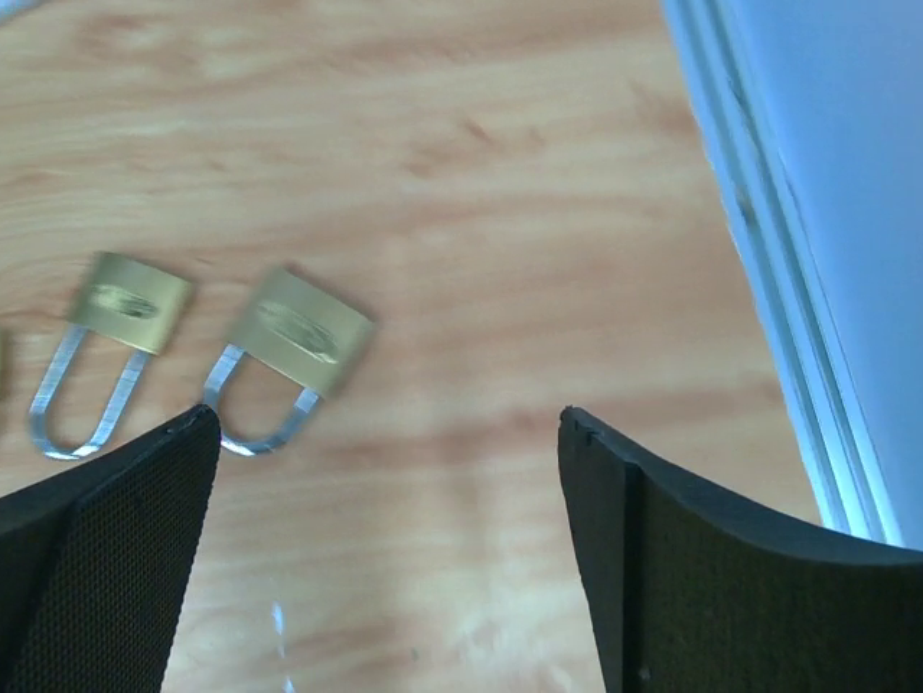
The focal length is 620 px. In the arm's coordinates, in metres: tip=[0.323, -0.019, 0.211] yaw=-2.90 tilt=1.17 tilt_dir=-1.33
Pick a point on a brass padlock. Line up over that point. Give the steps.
Brass padlock: at (299, 328)
Going straight down, the gripper lands at: (401, 487)
Gap right in the image ≈ -0.056 m
Gap up in the image ≈ 0.082 m
Image right, in the arm's axes = (cos(yaw), sin(yaw)) = (cos(-2.90), sin(-2.90)) = (-0.971, -0.239)
Image up, in the arm's axes = (-sin(yaw), cos(yaw)) = (0.239, -0.971)
Move = gap right × image right + gap up × image up = -0.056 × (-0.971, -0.239) + 0.082 × (0.239, -0.971) = (0.074, -0.066) m
New position = tip + move = (0.323, -0.019) + (0.074, -0.066) = (0.397, -0.085) m
Distance to move = √(0.074² + (-0.066)²) = 0.099 m
Lined up before moving (within 0.02 m)? 0.099 ≥ 0.02, so no
